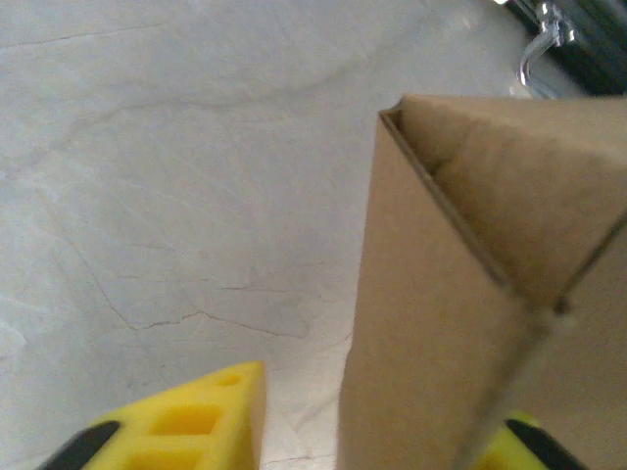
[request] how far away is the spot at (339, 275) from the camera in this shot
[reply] Roughly 23.4cm from the viewpoint.
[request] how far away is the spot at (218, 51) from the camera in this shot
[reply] Roughly 22.6cm from the viewpoint.
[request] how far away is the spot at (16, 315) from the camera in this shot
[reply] Roughly 18.4cm from the viewpoint.
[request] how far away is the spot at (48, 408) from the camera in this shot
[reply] Roughly 18.4cm from the viewpoint.
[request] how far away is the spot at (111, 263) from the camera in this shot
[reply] Roughly 19.8cm from the viewpoint.
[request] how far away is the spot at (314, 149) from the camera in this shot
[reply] Roughly 23.7cm from the viewpoint.
